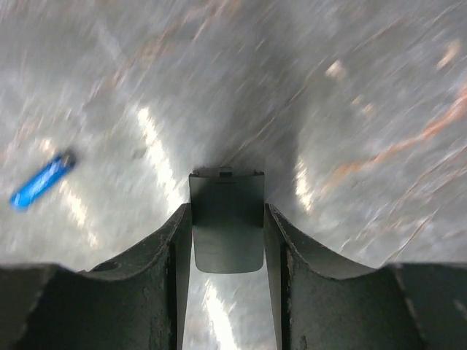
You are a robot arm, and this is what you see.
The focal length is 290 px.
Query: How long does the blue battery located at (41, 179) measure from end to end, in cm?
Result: Estimated 4.5cm.
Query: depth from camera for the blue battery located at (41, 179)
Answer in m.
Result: I'd estimate 0.147m.
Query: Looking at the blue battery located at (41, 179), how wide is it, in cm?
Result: About 1.0cm.
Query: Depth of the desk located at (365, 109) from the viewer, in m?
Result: 0.132m.
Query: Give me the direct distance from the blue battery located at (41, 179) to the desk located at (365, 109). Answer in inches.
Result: I get 6.5in.
